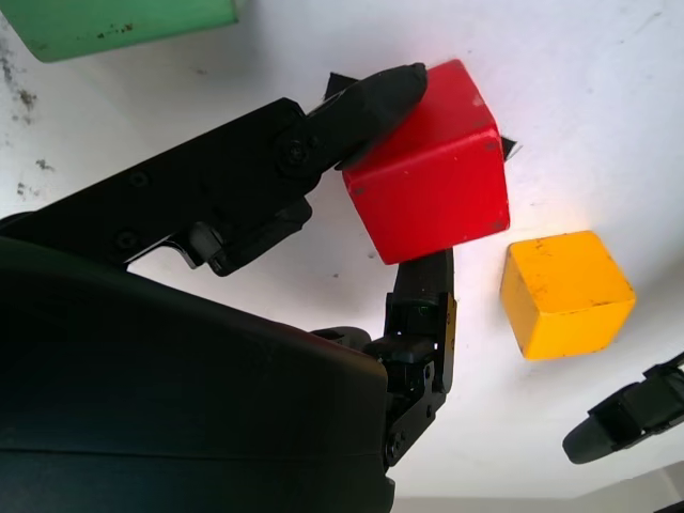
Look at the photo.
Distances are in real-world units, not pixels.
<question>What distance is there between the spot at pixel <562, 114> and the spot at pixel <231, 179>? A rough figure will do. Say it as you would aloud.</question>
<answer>One hundred fifty millimetres.</answer>
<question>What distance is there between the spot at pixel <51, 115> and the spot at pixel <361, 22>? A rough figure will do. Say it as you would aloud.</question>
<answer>One hundred twenty millimetres.</answer>
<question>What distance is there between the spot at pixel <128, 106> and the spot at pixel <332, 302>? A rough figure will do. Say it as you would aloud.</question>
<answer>One hundred fifty-four millimetres.</answer>
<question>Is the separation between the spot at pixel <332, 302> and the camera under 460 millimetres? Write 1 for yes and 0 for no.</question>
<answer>1</answer>
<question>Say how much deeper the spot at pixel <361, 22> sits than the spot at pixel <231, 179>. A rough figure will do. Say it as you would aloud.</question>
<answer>Fifty-nine millimetres.</answer>
